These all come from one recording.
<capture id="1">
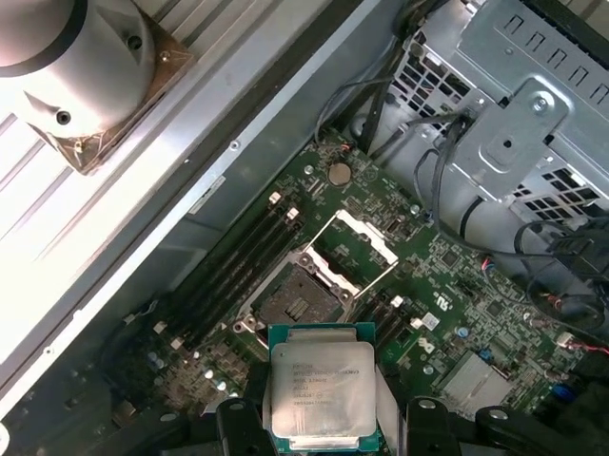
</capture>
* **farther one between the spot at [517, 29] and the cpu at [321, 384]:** spot at [517, 29]
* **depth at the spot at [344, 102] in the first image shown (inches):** 13.5
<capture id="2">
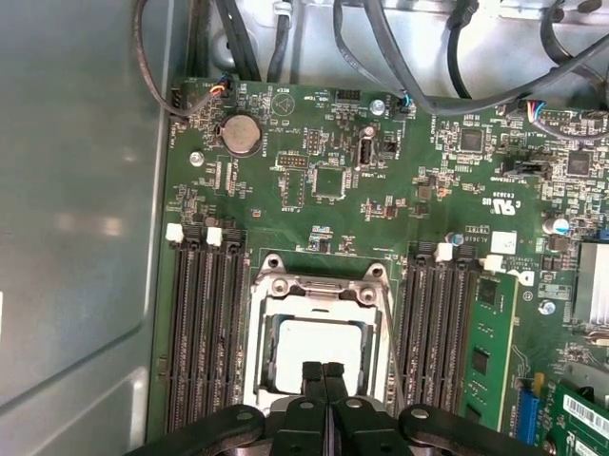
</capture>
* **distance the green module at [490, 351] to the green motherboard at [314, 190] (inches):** 4.6
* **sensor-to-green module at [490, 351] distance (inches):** 7.0
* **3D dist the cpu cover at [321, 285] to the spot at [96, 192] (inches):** 4.4
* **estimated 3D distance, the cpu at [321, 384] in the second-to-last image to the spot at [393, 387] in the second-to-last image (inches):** 1.4
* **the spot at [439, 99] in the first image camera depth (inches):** 12.0
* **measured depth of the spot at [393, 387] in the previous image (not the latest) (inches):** 5.1
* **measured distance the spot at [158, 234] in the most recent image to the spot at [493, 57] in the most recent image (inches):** 8.3
